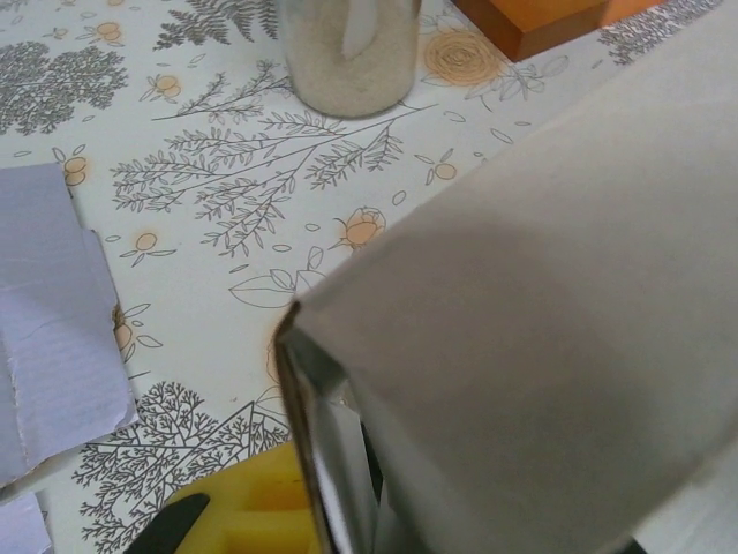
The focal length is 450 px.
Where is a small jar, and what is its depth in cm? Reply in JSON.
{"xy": [352, 52], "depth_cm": 18.3}
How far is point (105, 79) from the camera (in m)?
0.23
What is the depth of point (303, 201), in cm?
19.5
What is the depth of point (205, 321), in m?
0.17
